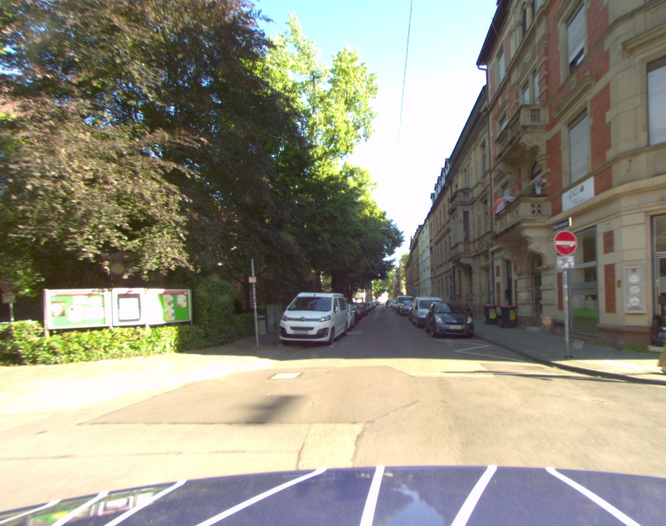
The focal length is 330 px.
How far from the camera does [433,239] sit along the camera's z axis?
38597mm

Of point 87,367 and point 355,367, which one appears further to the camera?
point 87,367

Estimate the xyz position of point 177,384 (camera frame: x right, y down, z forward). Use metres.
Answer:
(-3.37, 2.73, 7.70)

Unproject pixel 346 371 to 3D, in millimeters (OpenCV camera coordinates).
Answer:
(368, 2613, 7777)

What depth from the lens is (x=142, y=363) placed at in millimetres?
10182

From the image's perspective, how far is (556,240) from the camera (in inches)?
286

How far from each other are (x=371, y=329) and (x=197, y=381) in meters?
12.1

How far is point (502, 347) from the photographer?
972cm

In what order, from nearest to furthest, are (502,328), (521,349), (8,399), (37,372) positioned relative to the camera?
1. (8,399)
2. (521,349)
3. (37,372)
4. (502,328)

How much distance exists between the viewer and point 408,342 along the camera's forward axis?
12.1 m

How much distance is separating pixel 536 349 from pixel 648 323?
2700 millimetres

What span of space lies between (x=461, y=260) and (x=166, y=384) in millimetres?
18938

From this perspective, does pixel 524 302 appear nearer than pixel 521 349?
No

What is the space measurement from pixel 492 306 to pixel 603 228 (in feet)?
28.1

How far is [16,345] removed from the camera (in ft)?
32.4

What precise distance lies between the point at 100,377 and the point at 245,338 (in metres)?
5.83

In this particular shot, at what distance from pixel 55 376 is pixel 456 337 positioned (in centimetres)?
1268

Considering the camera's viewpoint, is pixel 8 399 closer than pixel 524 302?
Yes

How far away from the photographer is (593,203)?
28.3ft

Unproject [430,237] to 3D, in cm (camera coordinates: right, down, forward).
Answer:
(1243, -311, 4029)

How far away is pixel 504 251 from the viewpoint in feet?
46.2

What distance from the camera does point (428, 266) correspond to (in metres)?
43.6

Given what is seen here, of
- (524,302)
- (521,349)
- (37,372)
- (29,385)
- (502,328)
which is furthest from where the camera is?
(502,328)
